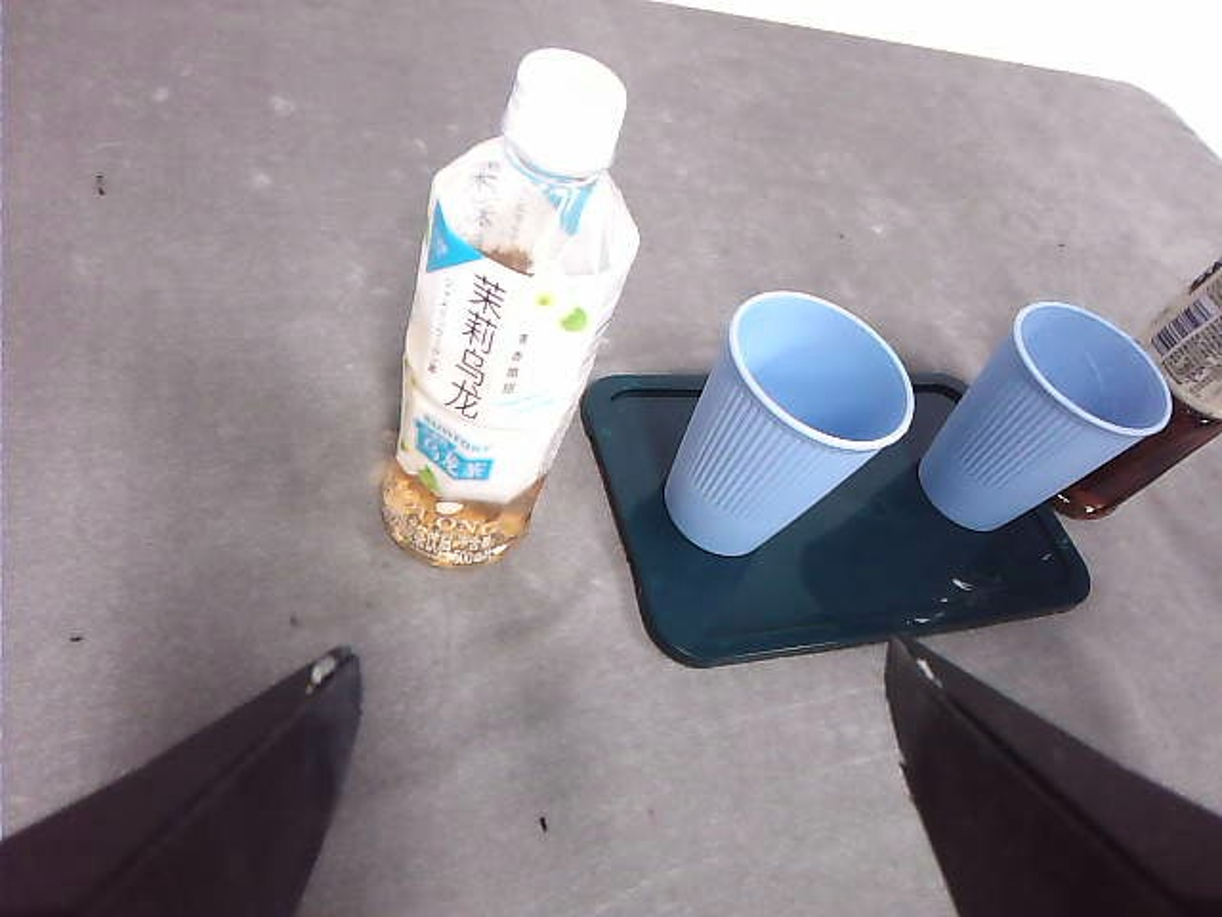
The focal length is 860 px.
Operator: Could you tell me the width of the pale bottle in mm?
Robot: 61 millimeters
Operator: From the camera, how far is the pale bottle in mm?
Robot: 253 millimeters
